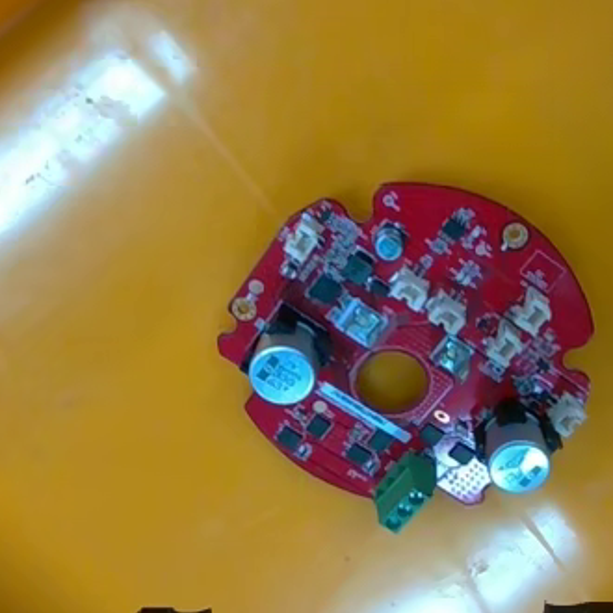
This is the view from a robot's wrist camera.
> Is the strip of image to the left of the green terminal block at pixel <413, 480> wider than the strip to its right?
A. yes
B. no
A
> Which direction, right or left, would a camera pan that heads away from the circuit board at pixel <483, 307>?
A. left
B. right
A
